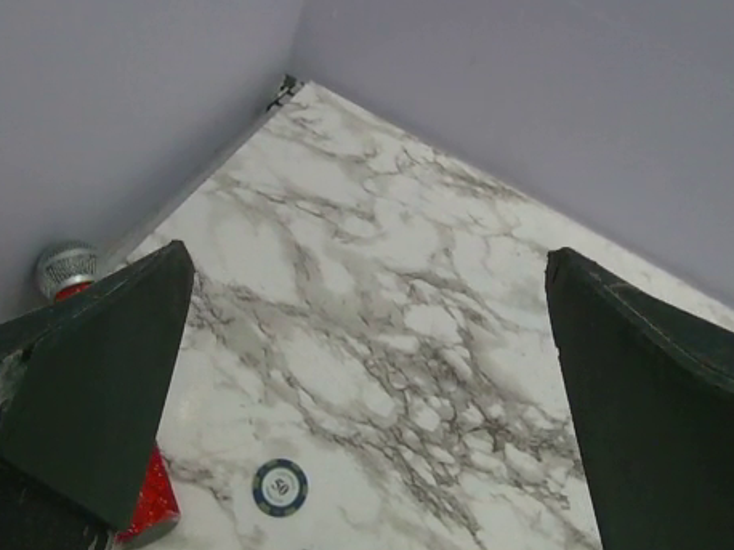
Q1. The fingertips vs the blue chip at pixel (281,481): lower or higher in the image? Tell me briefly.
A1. In the image, the fingertips appear higher than the blue chip at pixel (281,481).

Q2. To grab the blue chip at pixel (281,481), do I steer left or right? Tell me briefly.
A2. Easy: left.

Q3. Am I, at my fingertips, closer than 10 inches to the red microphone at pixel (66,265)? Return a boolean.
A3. False

